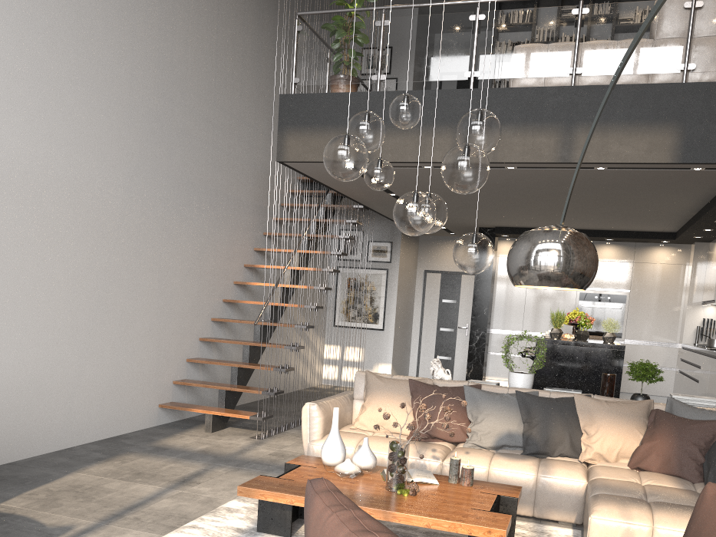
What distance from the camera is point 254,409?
8.17 m

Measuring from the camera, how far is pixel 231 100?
8079 mm

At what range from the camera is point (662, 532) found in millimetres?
3329

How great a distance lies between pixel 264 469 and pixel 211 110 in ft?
13.6

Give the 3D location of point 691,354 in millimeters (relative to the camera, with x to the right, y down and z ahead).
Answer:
(4232, 1087, 8435)

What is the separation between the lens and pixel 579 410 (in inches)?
192

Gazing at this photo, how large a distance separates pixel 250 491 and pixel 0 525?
147 centimetres

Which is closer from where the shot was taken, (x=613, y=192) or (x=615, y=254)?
(x=613, y=192)

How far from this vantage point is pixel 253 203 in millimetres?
8649

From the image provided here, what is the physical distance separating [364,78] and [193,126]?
6.64 ft

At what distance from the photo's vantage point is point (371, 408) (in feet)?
17.2

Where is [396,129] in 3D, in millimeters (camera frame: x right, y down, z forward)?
(337, -1193, 6174)

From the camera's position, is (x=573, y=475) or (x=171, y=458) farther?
(x=171, y=458)

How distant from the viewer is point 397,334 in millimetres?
10983

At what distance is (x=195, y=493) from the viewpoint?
14.7ft

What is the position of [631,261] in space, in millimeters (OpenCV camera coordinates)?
(3967, -96, 9881)

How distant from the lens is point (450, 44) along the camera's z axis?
616cm

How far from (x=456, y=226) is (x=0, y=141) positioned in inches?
266

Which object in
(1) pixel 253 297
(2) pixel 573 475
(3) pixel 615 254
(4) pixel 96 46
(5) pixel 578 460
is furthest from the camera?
(3) pixel 615 254

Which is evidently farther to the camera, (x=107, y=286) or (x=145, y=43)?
(x=145, y=43)

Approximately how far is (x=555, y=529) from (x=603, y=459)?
74 cm

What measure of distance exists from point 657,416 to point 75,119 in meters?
5.05

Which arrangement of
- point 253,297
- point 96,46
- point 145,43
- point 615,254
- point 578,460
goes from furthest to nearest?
point 615,254 → point 253,297 → point 145,43 → point 96,46 → point 578,460
